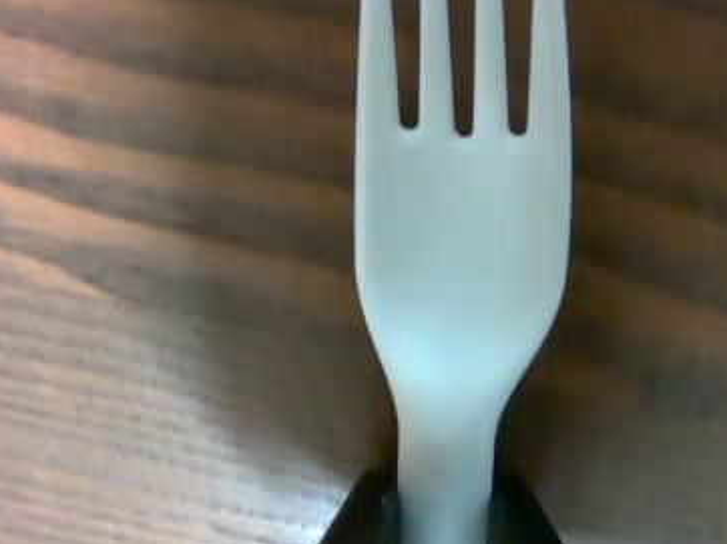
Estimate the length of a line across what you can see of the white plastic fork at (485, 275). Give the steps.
Actual size ~ 2.6 cm
Edge pixels: (358, 275), (565, 275)
Apparent size = 565 - 358 = 207 px
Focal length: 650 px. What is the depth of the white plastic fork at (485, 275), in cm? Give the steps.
Depth = focal length * actual size / apparent size = 650 * 2.6 / 207 = 8.2 cm
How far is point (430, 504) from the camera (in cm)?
9.1
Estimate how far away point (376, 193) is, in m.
0.080
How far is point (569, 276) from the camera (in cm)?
8.5
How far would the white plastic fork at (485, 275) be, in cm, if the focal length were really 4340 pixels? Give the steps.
Depth = focal length * actual size / apparent size = 4340 * 2.6 / 207 = 54.5 cm
